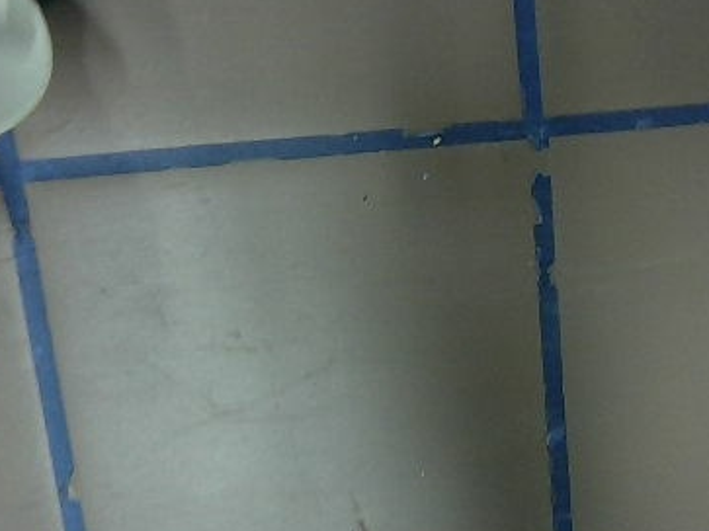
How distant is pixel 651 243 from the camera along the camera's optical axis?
0.437m

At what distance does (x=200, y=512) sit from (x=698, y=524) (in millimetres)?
259

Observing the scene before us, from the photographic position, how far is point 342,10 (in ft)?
1.358

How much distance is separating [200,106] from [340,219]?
0.081 m

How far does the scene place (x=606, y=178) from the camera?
43.1cm

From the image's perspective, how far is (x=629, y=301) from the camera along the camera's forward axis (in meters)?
0.442

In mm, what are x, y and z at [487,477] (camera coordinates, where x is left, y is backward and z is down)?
(-68, -457, 108)

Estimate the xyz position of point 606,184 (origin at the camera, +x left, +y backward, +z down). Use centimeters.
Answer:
(-12.2, -43.1, -4.0)

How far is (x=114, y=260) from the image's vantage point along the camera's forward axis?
1.418 ft

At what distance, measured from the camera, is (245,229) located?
431 mm

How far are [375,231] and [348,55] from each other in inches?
3.23

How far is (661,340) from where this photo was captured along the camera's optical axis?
0.447m

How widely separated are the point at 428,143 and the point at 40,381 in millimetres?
214

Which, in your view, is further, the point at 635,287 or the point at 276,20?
the point at 635,287

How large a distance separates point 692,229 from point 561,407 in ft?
0.363

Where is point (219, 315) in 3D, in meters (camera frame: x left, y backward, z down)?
(0.063, -0.438, 0.024)

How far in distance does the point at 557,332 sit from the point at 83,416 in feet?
0.763

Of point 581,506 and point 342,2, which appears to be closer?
point 342,2

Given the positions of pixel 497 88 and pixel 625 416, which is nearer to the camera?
pixel 497 88

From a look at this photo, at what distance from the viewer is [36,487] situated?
45.1 cm

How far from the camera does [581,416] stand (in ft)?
1.485
